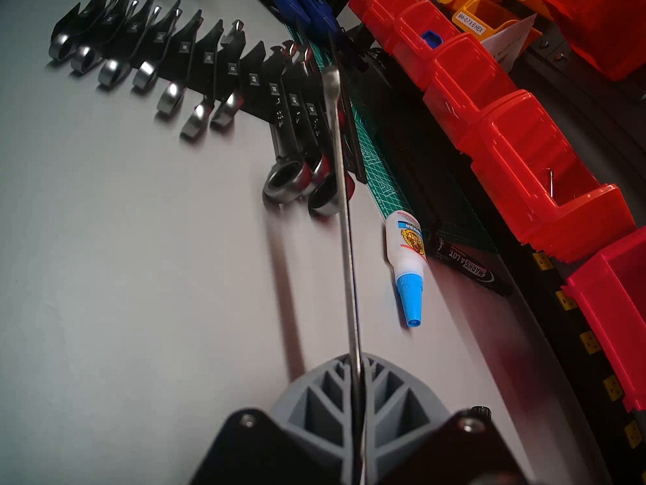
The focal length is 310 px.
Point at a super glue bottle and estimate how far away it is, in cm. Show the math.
Position in the image: (404, 243)
Edges: (393, 271), (424, 265)
Apparent span = √((424 - 393)² + (271 - 265)²) = 32 px
True span ≈ 2.4 cm
Distance = focal length · true span / apparent span = 310 · 2.4 / 32 = 23.2 cm
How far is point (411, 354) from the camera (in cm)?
20.5
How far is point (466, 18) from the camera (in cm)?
38.4
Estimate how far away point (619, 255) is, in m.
0.184
